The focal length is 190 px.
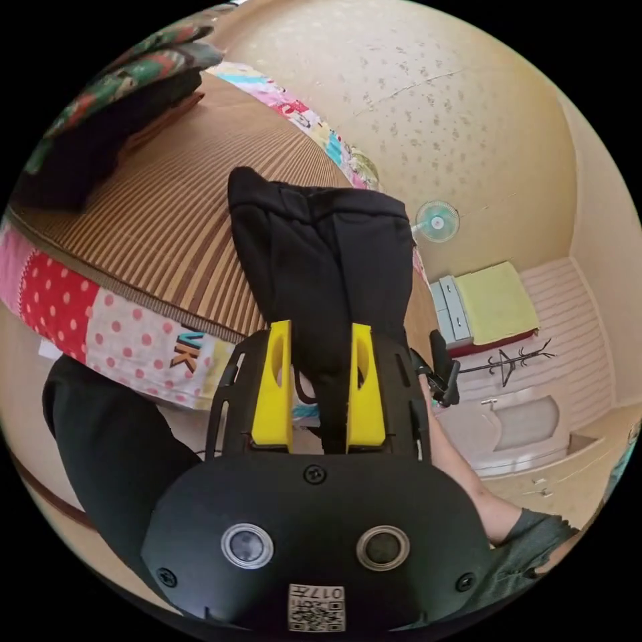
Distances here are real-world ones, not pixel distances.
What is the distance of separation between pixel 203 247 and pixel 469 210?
8.190 feet

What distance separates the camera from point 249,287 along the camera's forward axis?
0.787ft

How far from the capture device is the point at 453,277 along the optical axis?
2.310 m

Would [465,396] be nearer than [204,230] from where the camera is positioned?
No

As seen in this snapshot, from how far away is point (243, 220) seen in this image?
0.227m

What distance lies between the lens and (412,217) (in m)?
1.730

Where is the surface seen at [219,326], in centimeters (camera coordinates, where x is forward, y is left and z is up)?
(19.3, 11.7, 0.1)

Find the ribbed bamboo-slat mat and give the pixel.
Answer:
(168, 215)

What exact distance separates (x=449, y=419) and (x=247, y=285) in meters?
2.955

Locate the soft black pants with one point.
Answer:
[321,267]

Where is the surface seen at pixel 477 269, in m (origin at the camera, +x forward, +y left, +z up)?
(2.161, -2.302, 0.861)

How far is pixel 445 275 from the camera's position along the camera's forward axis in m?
2.401

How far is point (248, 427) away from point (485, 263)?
322.3cm

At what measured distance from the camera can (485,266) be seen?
2.064m

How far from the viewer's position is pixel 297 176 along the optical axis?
16.74 inches

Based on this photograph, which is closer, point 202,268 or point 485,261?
point 202,268

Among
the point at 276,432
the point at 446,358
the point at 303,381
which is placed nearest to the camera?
the point at 276,432

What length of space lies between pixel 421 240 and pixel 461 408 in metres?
2.274

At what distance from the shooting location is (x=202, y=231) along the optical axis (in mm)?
199
